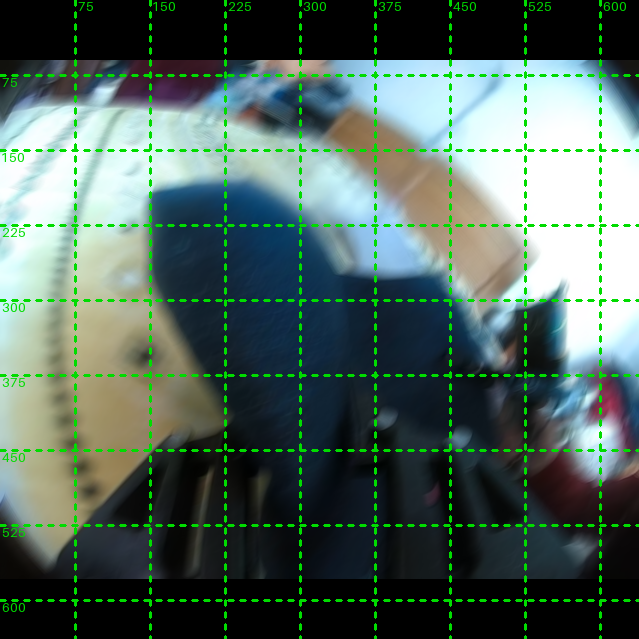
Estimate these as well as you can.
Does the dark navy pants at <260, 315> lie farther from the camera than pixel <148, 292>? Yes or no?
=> no
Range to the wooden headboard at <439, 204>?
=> approximately 1.019m
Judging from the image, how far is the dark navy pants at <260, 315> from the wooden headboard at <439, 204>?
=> approximately 1.239m
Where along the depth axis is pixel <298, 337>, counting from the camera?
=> approximately 0.108m
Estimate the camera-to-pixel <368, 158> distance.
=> approximately 1.229m
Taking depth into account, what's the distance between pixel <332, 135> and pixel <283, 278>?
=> approximately 1.703m
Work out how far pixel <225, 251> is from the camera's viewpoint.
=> approximately 0.105m
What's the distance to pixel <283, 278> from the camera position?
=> approximately 0.118m
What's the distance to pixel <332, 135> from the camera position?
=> approximately 1.335m
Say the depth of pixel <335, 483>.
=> approximately 0.096m
